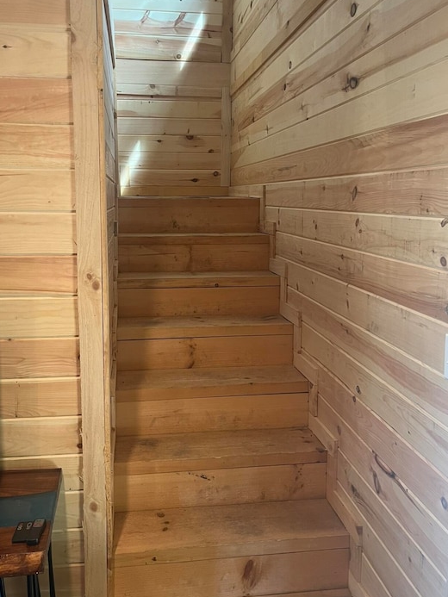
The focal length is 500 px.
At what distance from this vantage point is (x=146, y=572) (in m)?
1.79

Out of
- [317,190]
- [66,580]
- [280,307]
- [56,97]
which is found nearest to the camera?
[56,97]

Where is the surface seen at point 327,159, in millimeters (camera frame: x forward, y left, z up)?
(2002, -415, 557)

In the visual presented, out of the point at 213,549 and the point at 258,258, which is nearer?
the point at 213,549

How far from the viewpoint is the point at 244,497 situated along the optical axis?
204cm

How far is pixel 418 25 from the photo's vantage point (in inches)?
51.9

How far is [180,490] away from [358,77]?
1663mm

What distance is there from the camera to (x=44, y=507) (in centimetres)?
139

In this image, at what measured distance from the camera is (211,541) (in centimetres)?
182

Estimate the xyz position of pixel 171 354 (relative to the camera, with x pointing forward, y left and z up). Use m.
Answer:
(2.42, 0.25, -0.27)

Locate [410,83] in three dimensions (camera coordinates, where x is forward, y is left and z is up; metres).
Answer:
(1.37, -0.51, 0.59)

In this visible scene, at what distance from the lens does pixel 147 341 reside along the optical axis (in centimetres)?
240

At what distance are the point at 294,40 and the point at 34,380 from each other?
1969 mm

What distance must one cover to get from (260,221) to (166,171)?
4.52 ft

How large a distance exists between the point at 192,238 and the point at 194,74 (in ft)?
6.18

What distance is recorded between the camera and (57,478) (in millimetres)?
1523

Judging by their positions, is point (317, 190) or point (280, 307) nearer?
point (317, 190)

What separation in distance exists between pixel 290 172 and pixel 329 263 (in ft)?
2.35

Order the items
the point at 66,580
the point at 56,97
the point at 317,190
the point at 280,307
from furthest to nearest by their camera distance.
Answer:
the point at 280,307 → the point at 317,190 → the point at 66,580 → the point at 56,97

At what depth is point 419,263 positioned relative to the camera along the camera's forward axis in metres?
1.36

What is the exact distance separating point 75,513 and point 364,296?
3.83ft

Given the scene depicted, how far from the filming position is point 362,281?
172cm

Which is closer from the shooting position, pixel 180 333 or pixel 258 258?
pixel 180 333
